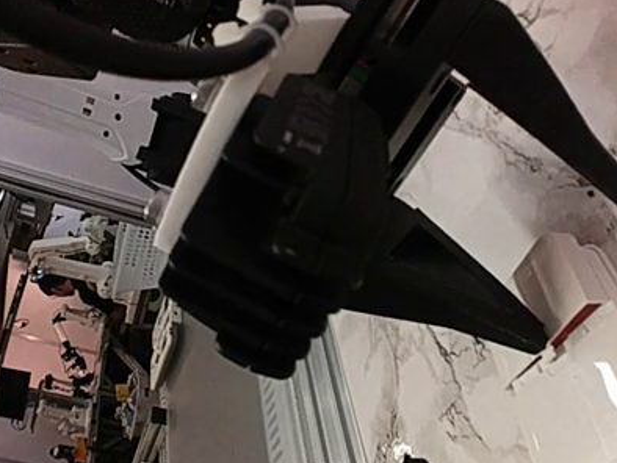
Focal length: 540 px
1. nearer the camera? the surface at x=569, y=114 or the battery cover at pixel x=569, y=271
The surface at x=569, y=114
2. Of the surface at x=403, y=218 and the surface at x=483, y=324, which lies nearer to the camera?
The surface at x=483, y=324
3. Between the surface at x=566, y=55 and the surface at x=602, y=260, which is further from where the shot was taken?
The surface at x=566, y=55
